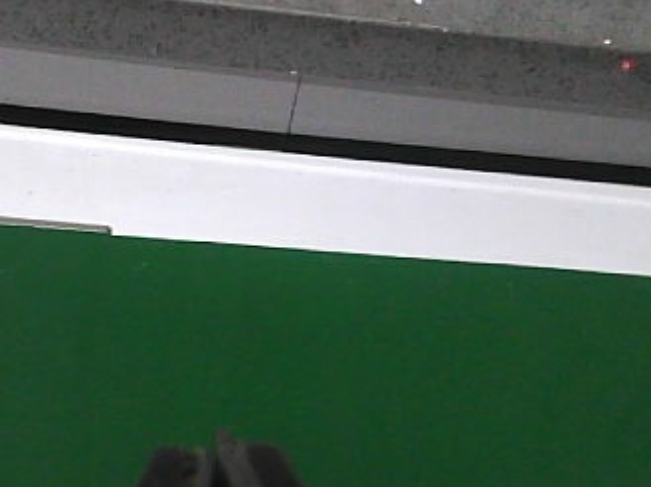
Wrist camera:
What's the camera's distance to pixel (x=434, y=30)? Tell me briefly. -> Somewhere near 57.1 cm.
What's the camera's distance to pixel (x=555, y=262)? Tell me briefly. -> Somewhere near 58.3 cm.
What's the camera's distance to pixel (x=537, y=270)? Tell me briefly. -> Somewhere near 46.1 cm.
